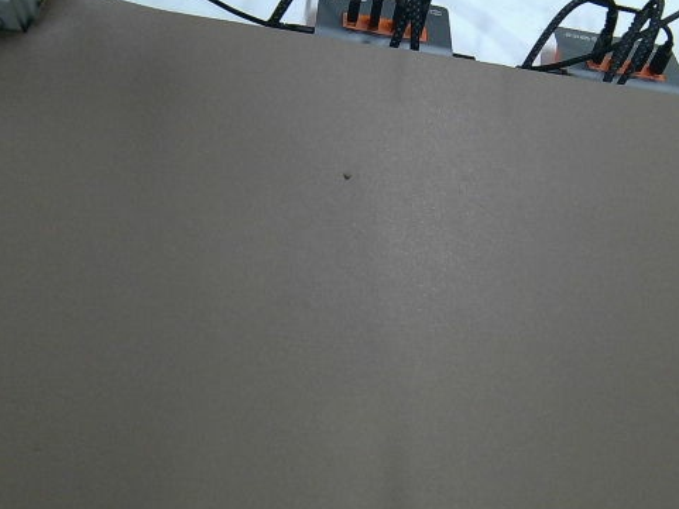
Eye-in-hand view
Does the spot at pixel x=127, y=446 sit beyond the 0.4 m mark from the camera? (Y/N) N.
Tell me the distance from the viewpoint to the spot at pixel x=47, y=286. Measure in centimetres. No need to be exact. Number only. 28
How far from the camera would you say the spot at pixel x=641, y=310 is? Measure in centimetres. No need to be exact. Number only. 31
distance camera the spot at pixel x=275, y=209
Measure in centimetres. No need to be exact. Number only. 31
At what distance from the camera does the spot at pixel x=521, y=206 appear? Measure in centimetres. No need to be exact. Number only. 32
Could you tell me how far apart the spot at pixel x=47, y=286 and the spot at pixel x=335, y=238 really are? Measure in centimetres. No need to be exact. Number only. 13
